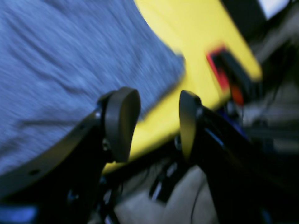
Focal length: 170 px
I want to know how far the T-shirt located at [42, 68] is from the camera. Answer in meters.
Somewhere near 0.273 m.

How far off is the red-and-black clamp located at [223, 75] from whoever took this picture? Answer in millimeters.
Roughly 254 mm from the viewpoint.

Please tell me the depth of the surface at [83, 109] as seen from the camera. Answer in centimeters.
Depth: 26.5 cm.

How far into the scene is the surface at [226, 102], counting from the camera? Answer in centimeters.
Roughly 26.0 cm.

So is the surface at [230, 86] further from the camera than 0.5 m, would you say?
Nope.

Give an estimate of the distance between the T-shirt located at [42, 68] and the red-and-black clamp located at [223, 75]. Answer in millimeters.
Approximately 276 mm.

